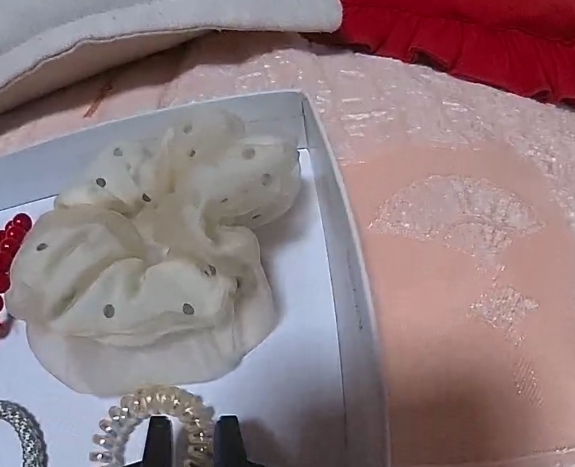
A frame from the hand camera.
How far from the camera would you say the surface at (153, 143) is? (in inches) 7.2
What's the camera-distance offset of the surface at (357, 174) beyond the surface at (275, 191)? (in inches) 1.8
If I'm looking through this camera, how far away is the surface at (502, 195)? (in inches) 7.2
What's the 3D distance the surface at (275, 191) to the surface at (102, 110)? (in inches) 7.2
